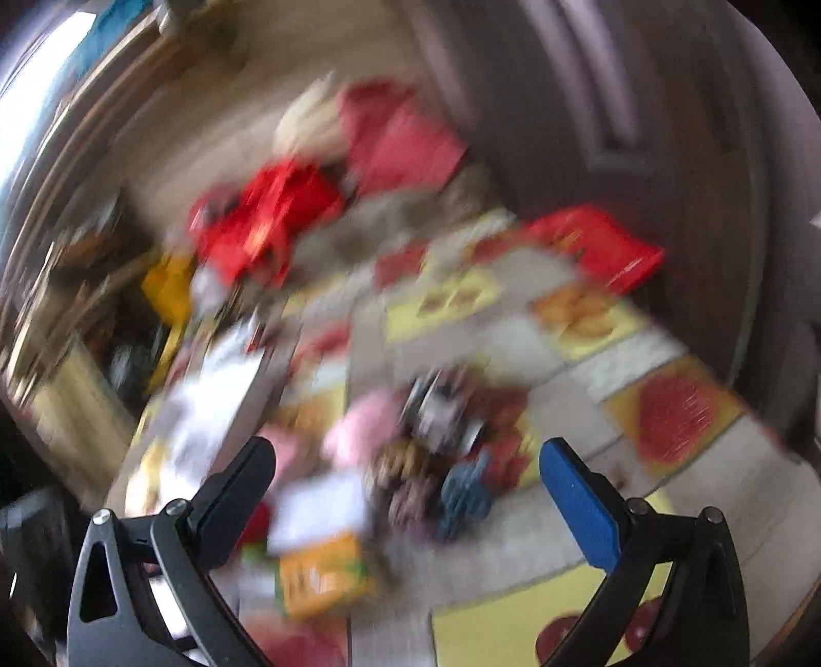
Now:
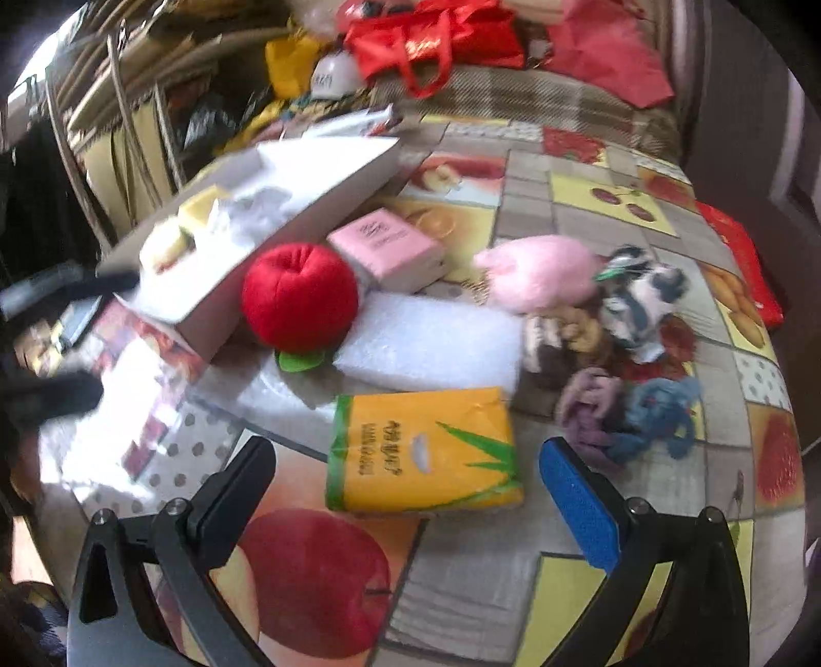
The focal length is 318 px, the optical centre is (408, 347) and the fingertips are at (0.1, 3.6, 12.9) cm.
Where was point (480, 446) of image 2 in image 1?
[342, 565]
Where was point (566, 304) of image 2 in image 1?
[387, 445]
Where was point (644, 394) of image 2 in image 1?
[445, 489]
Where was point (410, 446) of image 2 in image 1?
[309, 580]
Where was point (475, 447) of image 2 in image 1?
[340, 567]
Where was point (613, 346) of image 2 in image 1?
[429, 458]
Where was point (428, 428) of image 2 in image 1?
[316, 567]
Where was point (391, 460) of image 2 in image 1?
[302, 590]
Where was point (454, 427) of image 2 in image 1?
[328, 561]
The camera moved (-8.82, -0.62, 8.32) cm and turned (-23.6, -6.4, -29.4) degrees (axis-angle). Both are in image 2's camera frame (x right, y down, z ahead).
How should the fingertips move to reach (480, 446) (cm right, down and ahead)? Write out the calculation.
Same point in image 1: (342, 565)
Lens distortion: too large to triangulate
Depth by eye ≈ 11.0 cm
Right of the camera ≈ 2.6 cm
Down from the camera ≈ 3.6 cm
From the fingertips = (right, down, depth) − fingertips = (2.6, 3.6, 11.0) − (0.1, 3.6, 12.9) = (2.5, 0.0, -1.9) cm
Would the fingertips close on that exact spot? maybe
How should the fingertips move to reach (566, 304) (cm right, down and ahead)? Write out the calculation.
Same point in image 1: (387, 445)
Lens distortion: too large to triangulate
Depth by eye ≈ 15.6 cm
Right of the camera ≈ 8.6 cm
Down from the camera ≈ -2.3 cm
From the fingertips = (right, down, depth) − fingertips = (8.6, -2.3, 15.6) − (0.1, 3.6, 12.9) = (8.5, -5.9, 2.7) cm
Would the fingertips close on that exact spot? no
